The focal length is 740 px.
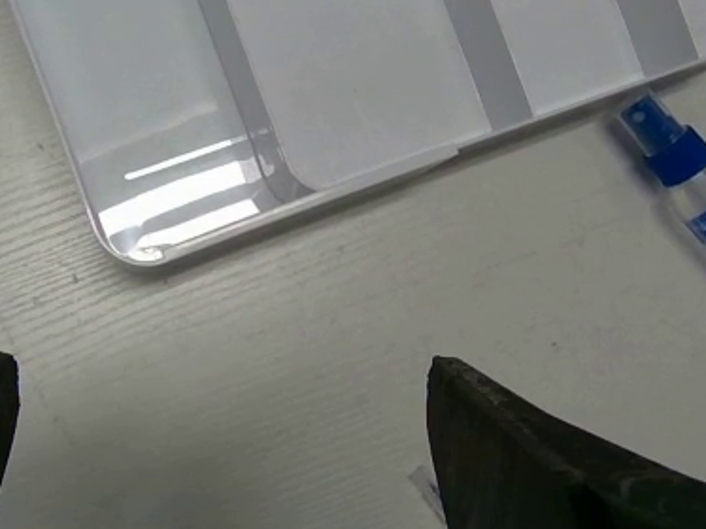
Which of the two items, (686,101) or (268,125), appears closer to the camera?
(268,125)

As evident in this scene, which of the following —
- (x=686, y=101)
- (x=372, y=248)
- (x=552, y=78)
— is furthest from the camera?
(x=686, y=101)

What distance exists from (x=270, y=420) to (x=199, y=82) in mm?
140

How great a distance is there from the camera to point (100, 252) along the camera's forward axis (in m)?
0.283

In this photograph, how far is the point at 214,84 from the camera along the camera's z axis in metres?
0.299

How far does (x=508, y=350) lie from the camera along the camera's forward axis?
32.9cm

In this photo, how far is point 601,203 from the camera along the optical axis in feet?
1.141

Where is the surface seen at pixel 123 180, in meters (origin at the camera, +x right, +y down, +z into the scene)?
(-0.091, -0.033, 0.286)

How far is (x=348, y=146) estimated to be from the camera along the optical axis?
0.311m

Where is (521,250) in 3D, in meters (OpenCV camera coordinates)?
(0.072, -0.006, 0.335)

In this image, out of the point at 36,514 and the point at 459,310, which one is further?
the point at 459,310

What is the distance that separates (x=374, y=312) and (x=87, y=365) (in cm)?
11.9

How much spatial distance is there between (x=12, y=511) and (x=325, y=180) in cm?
17.9

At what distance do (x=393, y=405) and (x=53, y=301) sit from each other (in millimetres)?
144

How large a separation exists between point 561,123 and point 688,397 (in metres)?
0.135

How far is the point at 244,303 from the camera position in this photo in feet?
0.977

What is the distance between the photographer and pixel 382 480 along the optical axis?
30.8cm

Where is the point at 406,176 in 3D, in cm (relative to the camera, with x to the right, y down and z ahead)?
(2.0, -3.4, 29.8)

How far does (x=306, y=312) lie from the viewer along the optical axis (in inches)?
12.00

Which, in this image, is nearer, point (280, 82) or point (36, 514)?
point (36, 514)

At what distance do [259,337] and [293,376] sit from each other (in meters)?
0.021

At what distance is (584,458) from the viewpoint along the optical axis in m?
0.094

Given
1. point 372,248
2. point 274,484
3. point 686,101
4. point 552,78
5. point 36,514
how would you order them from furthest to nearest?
point 686,101 → point 552,78 → point 372,248 → point 274,484 → point 36,514
